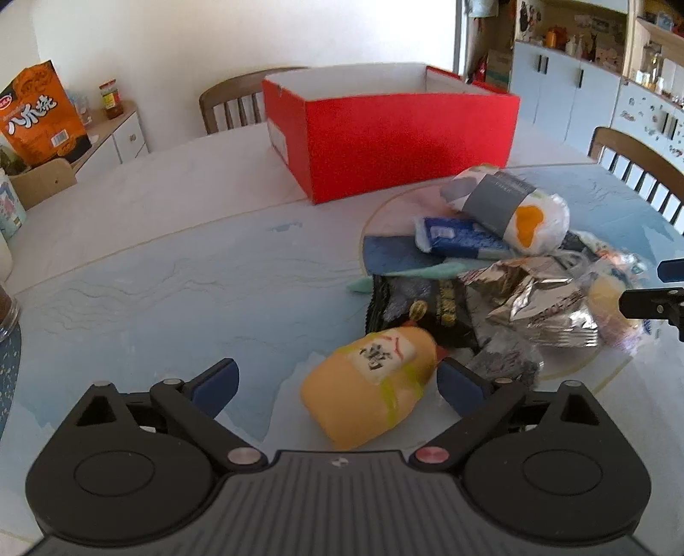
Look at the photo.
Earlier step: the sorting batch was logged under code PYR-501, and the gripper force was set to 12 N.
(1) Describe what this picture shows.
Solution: A black gripper reaches over a pale table holding a pile of assorted wrapped packets and a large box, with chairs and white cupboards in the background.
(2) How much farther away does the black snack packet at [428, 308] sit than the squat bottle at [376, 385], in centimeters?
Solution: 5.1 centimeters
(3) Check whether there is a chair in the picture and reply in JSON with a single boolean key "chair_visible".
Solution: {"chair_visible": true}
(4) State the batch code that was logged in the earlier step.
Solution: The batch code logged was PYR-501.
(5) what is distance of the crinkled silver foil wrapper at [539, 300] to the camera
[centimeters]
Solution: 17.2 centimeters
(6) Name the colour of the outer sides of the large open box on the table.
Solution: Bright red
